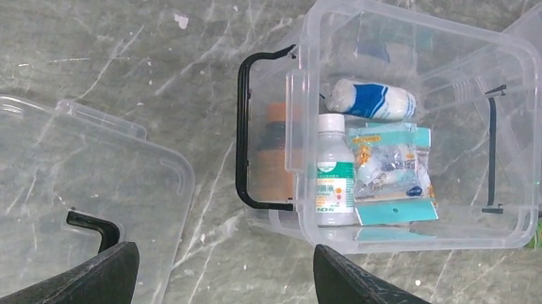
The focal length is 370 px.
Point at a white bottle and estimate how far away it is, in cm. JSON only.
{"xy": [336, 210], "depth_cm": 31.8}
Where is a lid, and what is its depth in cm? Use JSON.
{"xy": [29, 162], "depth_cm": 28.0}
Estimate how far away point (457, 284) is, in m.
0.431
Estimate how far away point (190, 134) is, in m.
0.322
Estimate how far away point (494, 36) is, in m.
0.278
